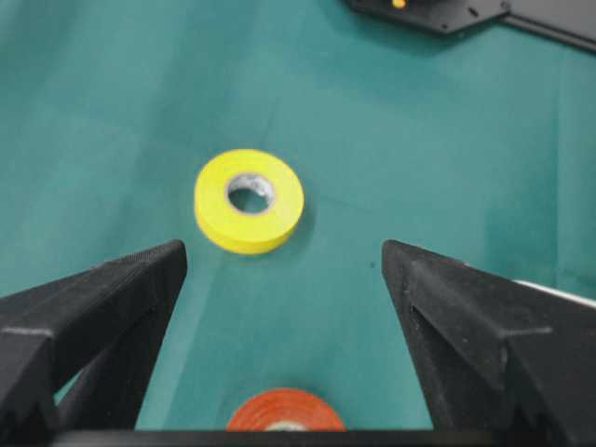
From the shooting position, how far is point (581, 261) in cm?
43.3

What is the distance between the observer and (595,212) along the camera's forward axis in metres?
0.456

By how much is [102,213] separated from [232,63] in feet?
0.501

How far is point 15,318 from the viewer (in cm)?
9.2

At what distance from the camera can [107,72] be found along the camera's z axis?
0.422m

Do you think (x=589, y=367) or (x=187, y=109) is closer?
(x=589, y=367)

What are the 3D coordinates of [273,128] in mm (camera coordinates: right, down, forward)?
(-15, -74, 430)

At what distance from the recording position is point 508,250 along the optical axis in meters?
0.425

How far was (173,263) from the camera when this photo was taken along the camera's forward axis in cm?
14.3

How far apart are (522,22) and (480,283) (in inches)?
19.11

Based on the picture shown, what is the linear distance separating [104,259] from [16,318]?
28.0cm

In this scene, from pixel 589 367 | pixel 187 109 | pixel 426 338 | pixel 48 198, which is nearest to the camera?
pixel 589 367

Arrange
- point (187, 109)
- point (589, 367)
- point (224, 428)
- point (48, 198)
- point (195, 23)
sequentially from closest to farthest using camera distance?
point (589, 367) → point (224, 428) → point (48, 198) → point (187, 109) → point (195, 23)

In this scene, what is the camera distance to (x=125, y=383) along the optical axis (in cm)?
12.1

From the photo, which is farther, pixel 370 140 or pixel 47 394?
pixel 370 140

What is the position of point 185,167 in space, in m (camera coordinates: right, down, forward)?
(-0.073, -0.043, 0.402)

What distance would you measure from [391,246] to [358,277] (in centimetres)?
24.9

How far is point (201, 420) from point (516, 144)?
1.026 ft

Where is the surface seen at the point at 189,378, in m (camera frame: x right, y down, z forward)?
(-0.060, 0.083, 0.344)

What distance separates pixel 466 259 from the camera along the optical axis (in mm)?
415

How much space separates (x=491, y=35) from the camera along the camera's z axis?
51.9 centimetres

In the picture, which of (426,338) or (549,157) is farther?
(549,157)

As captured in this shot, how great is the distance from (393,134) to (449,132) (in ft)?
0.152
